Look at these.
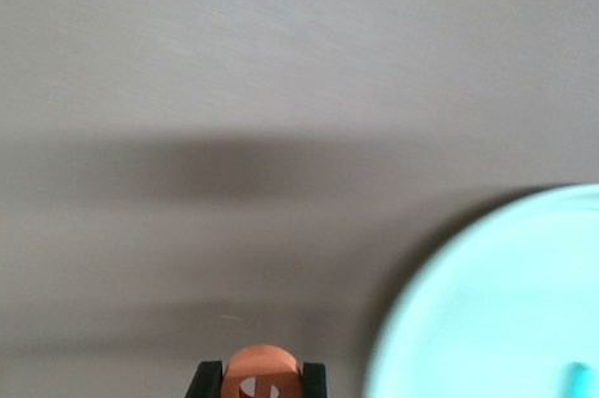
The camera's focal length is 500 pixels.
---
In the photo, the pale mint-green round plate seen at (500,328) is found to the right of the gripper.
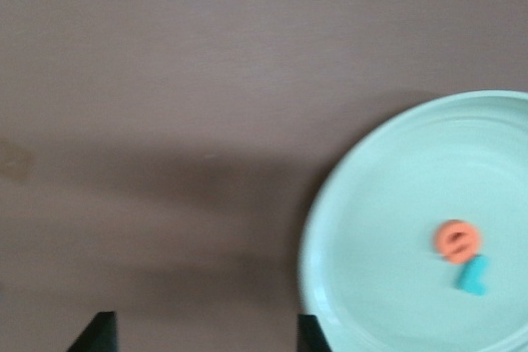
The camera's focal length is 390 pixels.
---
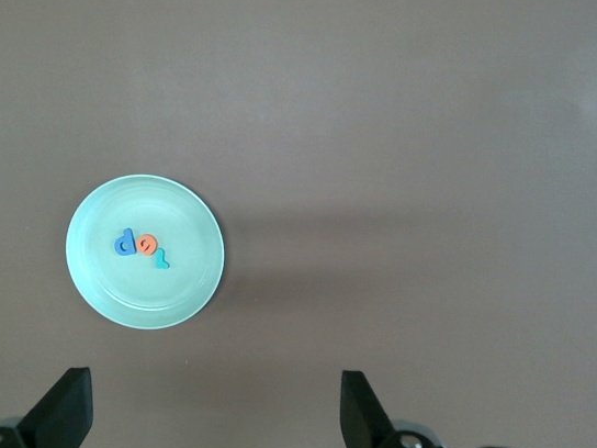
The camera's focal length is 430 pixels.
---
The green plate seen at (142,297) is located 0.415 meters from the end effector's fingertips.
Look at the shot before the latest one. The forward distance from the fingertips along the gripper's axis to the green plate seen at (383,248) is 0.080 meters.
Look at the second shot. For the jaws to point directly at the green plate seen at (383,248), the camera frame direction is up.
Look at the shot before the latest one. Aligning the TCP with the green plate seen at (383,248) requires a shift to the right.
